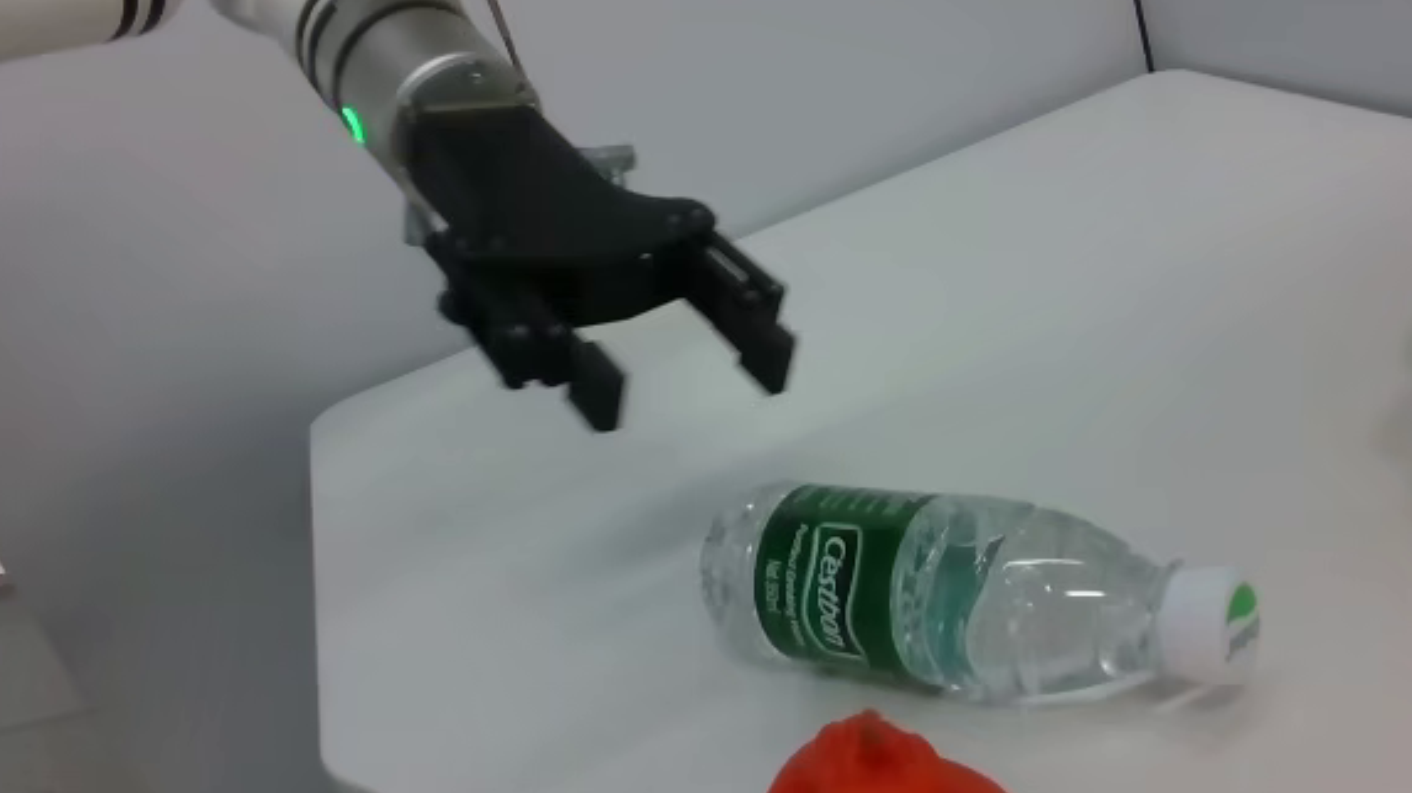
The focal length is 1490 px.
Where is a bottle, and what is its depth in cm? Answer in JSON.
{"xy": [979, 599], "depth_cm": 44.1}
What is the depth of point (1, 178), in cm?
81.6
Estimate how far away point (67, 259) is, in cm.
84.1
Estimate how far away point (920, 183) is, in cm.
94.6
